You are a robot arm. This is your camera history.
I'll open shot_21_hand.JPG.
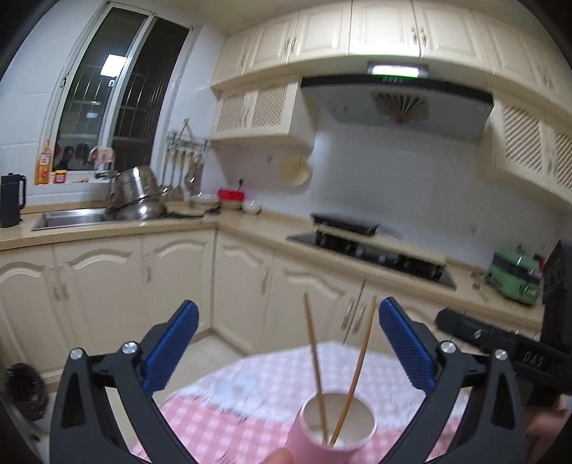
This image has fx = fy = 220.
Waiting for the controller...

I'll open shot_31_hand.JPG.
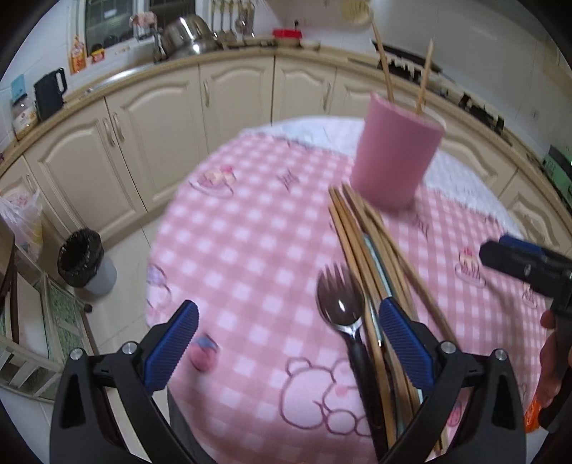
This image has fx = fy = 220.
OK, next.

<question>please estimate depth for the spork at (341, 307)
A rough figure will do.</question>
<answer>15 centimeters</answer>
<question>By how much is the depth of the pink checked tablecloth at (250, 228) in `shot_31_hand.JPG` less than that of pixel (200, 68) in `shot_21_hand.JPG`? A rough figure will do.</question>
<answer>103 centimeters</answer>
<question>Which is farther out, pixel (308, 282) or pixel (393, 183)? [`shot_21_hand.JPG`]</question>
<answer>Pixel (393, 183)</answer>
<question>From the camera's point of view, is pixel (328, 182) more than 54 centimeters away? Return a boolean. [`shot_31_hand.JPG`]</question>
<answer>False</answer>
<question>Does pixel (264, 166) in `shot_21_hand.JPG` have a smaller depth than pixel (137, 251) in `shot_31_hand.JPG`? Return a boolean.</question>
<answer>False</answer>
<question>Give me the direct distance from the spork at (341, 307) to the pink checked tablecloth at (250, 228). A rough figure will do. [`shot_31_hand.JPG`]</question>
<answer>10 centimeters</answer>
